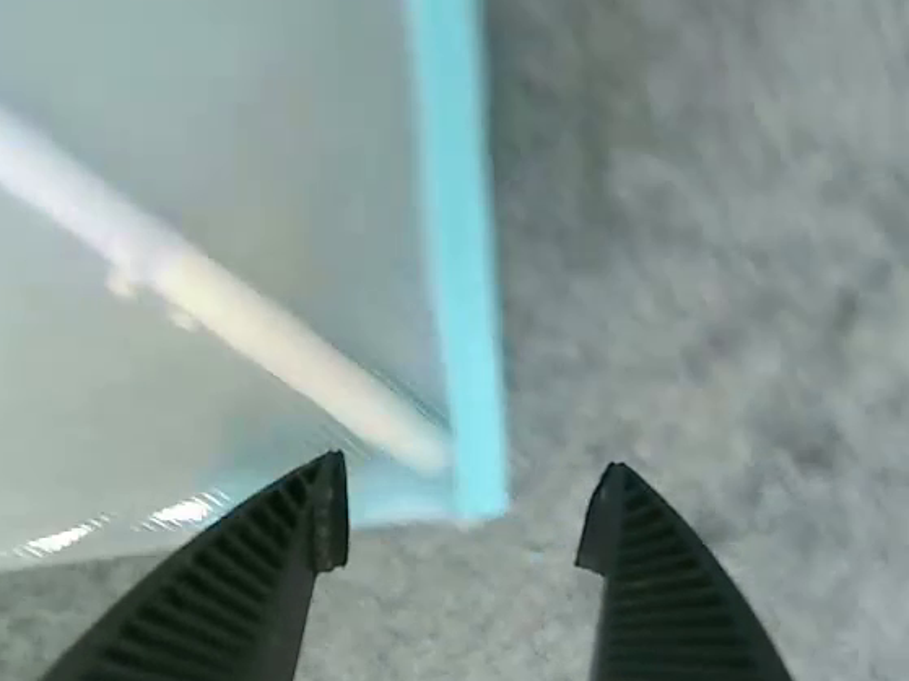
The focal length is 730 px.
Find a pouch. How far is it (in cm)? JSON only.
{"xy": [447, 216], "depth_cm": 14.9}
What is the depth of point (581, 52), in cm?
14.2
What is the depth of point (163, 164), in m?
0.144
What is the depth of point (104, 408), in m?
0.157
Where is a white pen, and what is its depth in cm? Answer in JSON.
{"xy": [194, 283], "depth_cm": 15.1}
